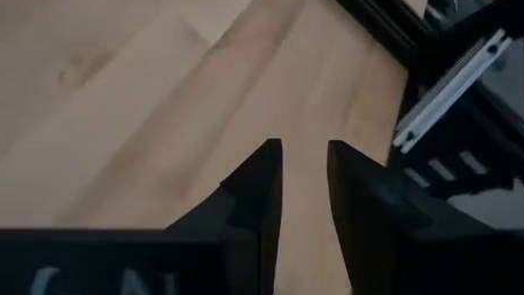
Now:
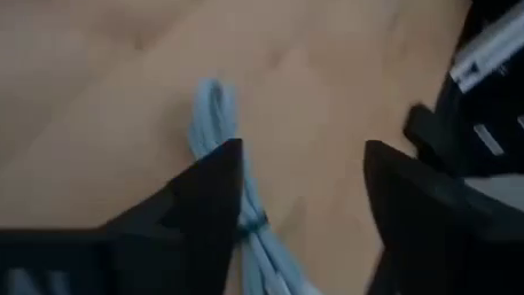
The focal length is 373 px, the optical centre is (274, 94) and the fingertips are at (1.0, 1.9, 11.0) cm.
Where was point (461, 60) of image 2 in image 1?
[401, 129]
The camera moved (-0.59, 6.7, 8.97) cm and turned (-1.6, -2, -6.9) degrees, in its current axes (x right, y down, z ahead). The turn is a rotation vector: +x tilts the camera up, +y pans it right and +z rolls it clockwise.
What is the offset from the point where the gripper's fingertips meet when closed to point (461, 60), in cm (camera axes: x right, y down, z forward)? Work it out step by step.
Same point in image 1: (401, 129)
Lens distortion: small
With the camera's turn undone = (401, 129) rotated by (1.6, 2, 6.9) degrees = (411, 135)
Parallax in y = 135 - 60 = 75 px
Pixels from centre = 135 - 94 = 41 px
Depth = (focal length * move down - pixels from centre * move ahead) / parallax = (373 * 6.7 - 41 * 8.97) / 75 = (2499.1 - 367.77) / 75 = 2131.33 / 75 = 28.4 cm
Right of the camera: about 14.4 cm
Down from the camera: about -2.6 cm
From the fingertips = (right, down, depth) - fingertips = (14.4, -2.6, 28.4) - (1.0, 1.9, 11.0) = (13.4, -4.5, 17.4) cm
Would closing now pinch that exact spot? no
